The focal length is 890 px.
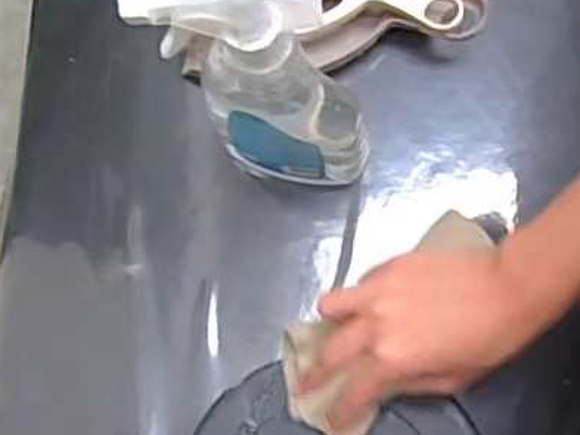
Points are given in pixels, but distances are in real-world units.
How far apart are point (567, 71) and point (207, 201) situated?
268 millimetres

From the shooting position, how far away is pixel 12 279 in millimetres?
630

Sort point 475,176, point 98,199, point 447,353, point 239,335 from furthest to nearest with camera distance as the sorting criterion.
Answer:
point 475,176, point 98,199, point 239,335, point 447,353

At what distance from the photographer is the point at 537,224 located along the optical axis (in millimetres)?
442

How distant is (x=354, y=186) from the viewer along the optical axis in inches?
23.02

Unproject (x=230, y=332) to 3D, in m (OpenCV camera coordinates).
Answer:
(-0.037, 0.073, 0.568)

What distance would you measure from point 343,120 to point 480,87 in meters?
0.14

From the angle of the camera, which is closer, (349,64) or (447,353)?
(447,353)

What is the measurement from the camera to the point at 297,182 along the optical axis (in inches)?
23.21

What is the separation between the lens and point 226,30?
41.7cm

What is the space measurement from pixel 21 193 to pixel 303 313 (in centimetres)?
23.3

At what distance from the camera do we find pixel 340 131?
517 mm

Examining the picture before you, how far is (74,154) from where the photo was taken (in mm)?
645

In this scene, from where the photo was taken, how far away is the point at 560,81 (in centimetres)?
61.1

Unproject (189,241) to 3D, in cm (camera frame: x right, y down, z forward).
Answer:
(-6.6, 1.6, 59.5)

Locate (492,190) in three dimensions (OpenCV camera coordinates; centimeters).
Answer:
(17.1, -2.2, 74.2)

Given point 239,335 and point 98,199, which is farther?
point 98,199

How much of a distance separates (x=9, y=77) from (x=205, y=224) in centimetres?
88.6

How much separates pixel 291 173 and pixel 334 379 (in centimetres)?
15.2

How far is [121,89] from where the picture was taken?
25.24 inches

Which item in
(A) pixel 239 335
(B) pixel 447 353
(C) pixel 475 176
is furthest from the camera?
(C) pixel 475 176

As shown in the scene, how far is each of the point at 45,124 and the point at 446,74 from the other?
29.4 centimetres

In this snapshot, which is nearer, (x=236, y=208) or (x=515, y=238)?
(x=515, y=238)
